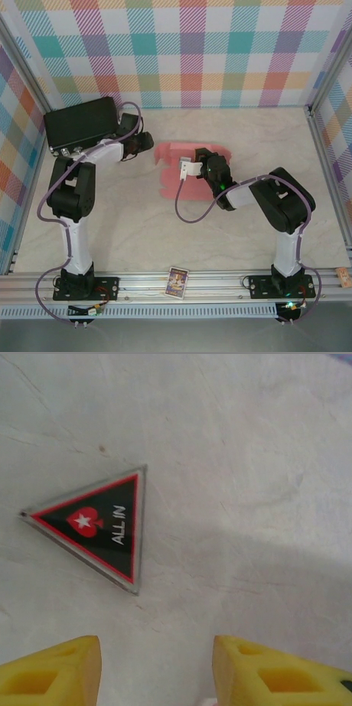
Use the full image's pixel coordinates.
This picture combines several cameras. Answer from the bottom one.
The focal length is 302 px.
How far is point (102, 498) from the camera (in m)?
0.151
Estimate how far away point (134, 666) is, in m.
0.150
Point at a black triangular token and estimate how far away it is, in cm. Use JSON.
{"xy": [101, 528], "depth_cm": 14.8}
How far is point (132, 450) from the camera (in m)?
0.169
